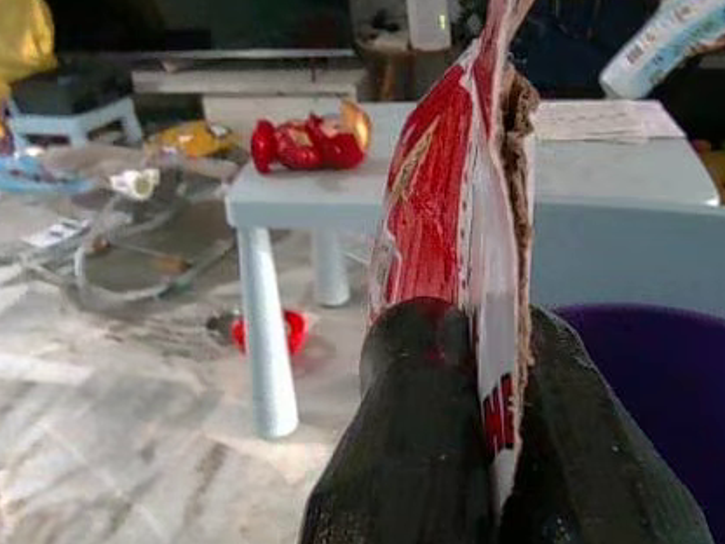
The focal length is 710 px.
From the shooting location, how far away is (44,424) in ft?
4.450

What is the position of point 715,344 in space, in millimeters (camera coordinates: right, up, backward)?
(248, -51, -476)

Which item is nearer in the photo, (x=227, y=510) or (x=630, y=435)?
(x=630, y=435)

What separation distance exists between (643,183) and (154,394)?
97.4 centimetres

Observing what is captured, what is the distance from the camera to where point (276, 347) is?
45.91 inches

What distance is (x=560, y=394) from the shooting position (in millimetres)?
67

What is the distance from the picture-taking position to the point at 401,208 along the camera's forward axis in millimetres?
144

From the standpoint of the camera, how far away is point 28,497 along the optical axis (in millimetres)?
1202

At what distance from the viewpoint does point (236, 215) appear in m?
1.058

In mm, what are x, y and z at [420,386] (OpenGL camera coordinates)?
(6, -11, -70)

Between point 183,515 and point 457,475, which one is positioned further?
point 183,515

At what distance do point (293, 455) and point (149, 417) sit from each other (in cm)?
30.4

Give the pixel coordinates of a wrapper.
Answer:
(462,189)

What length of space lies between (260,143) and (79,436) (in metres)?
0.648

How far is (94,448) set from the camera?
1.285 metres

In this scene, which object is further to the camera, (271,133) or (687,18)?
(687,18)

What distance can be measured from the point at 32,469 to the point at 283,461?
1.415 feet

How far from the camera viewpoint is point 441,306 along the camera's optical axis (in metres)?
0.095
